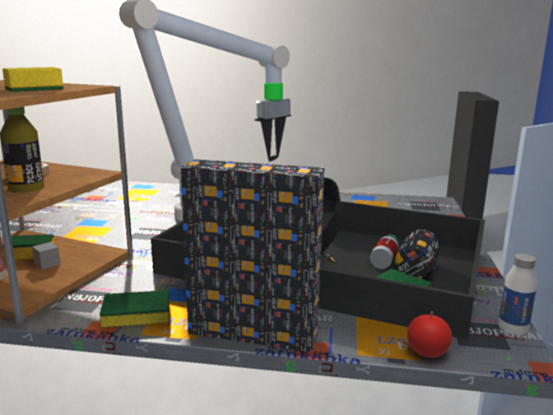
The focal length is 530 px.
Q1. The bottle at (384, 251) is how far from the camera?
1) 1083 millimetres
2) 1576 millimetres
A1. 1) 1083 millimetres

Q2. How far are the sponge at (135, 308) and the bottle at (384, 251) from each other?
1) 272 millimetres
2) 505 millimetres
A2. 2) 505 millimetres

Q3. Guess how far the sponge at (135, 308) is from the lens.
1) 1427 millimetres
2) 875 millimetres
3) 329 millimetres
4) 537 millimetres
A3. 2) 875 millimetres

